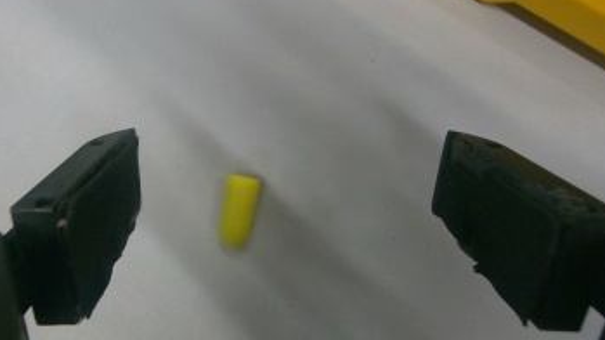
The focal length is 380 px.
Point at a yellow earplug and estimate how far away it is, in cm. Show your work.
Pixel: (240, 186)
Opposite edges: (233, 247), (244, 175)
Size in pixels = sqrt((244 - 233)**2 + (247 - 175)**2) = 73 px
Actual size ~ 2.5 cm
Depth = focal length * actual size / size in pixels = 380 * 2.5 / 73 = 13.0 cm
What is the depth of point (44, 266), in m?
0.06
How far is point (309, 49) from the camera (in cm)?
15.6
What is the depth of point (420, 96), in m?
0.15
